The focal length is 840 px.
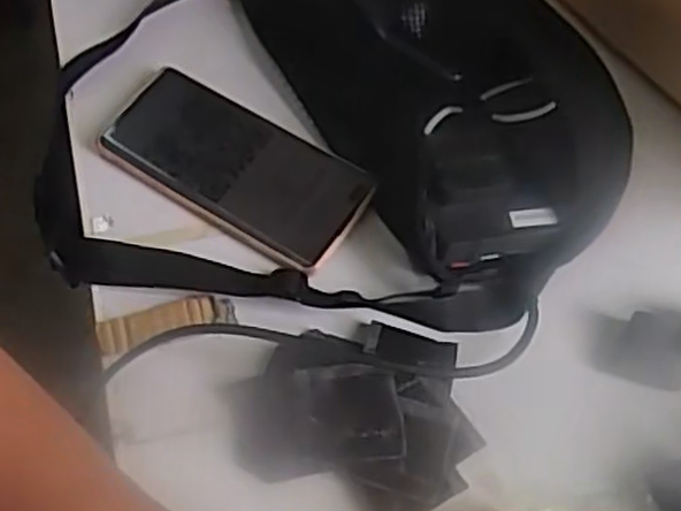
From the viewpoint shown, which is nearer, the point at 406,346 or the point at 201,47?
the point at 406,346

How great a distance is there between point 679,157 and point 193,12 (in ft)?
1.082

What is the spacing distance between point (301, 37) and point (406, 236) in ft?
0.507

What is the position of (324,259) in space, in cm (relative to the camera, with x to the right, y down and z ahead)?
(-0.9, 0.2, 48.1)

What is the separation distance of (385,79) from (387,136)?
1.42 inches

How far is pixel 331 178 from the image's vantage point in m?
0.500

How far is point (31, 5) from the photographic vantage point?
153.5 centimetres

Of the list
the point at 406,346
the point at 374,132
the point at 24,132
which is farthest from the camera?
the point at 24,132

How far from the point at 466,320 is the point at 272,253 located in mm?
116

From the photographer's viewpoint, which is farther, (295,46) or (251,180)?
(295,46)

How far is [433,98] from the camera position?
0.498 metres

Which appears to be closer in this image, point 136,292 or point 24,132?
point 136,292

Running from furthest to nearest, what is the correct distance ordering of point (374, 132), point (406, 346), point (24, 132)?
1. point (24, 132)
2. point (374, 132)
3. point (406, 346)

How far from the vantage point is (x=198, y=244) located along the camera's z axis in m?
0.483

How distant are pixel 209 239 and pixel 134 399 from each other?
0.104 meters

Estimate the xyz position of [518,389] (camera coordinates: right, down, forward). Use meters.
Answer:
(0.093, 0.071, 0.449)

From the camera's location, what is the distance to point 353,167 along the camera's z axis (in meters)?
0.506

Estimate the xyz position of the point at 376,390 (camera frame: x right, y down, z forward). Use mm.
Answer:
(18, 69, 428)

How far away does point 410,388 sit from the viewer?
0.437 metres

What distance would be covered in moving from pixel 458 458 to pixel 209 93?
27.5cm

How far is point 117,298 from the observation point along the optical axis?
0.464m

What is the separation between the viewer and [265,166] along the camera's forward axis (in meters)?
0.502

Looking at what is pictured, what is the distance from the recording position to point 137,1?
585 millimetres
